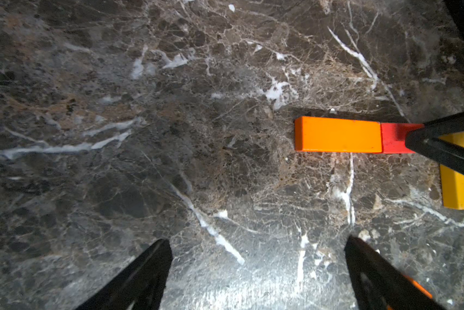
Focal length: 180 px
What's the sideways correction so the jaws line up with the orange block seen at (320, 134)? Round it. Tell me briefly.
Best guess: 6 centimeters right.
How far away along the pointing direction is the orange block seen at (320, 134) from the gripper fingertips? Round it. Tell me briefly.
Something like 9 centimeters.
Compute the distance from the fingertips to the yellow bar seen at (457, 186). Round it. Tell me briefly.
My estimate: 25 centimeters.
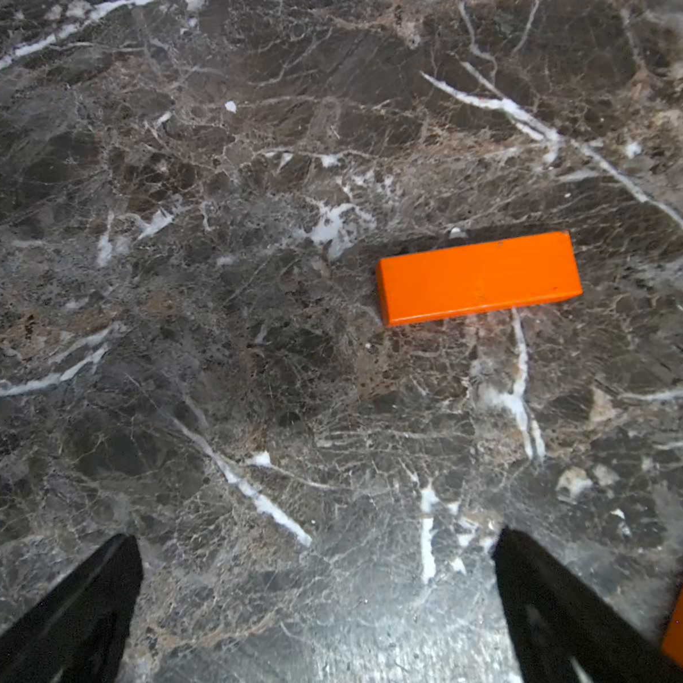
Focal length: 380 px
What's the sideways correction so the jaws line up with the orange block seen at (478, 278)? Round it. Tell me briefly.
Best guess: 8 centimeters right.
How far away along the pointing direction is the orange block seen at (478, 278) from the gripper fingertips? Round it. Tell me briefly.
Something like 10 centimeters.
